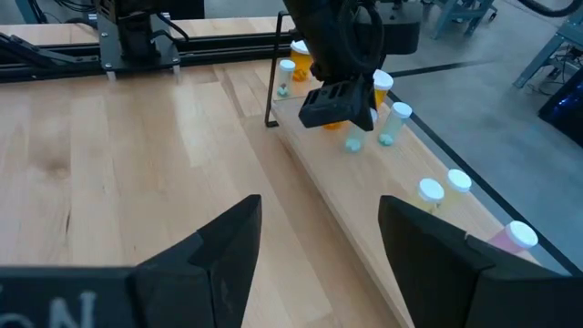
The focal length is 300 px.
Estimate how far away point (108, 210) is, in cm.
34.6
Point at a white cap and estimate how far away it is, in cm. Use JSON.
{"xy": [458, 179], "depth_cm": 32.2}
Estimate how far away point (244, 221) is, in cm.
8.4
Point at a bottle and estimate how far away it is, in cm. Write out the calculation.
Pixel: (402, 110)
Endpoints: (384, 145), (405, 103)
Size in pixels = sqrt((405 - 384)**2 + (145 - 103)**2) = 47 px
Actual size ~ 6.6 cm
Depth = focal length * actual size / size in pixels = 300 * 6.6 / 47 = 42.1 cm
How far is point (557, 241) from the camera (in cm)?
154.6
